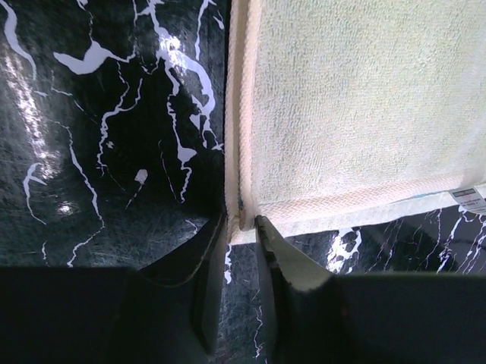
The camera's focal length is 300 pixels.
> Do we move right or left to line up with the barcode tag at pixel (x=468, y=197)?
Right, as far as I can tell.
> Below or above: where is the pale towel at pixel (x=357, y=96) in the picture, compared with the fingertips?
The pale towel at pixel (x=357, y=96) appears above the fingertips in the picture.
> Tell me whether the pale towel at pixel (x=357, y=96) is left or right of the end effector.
The pale towel at pixel (x=357, y=96)? right.
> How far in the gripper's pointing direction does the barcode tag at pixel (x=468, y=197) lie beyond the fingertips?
About 2.2 in.
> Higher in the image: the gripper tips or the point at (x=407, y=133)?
In the image, the point at (x=407, y=133) appears higher than the gripper tips.
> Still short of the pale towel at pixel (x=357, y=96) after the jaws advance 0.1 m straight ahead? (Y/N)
N
